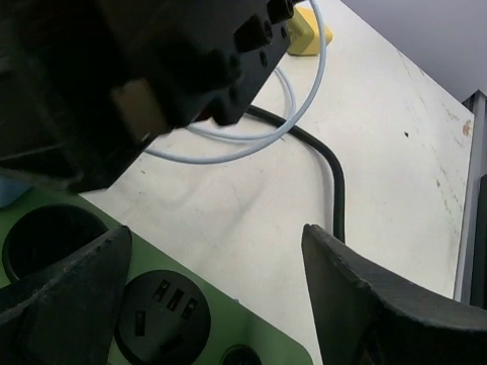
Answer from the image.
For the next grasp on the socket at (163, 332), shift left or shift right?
left
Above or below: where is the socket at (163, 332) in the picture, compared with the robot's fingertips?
below
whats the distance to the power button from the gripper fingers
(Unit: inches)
1.9
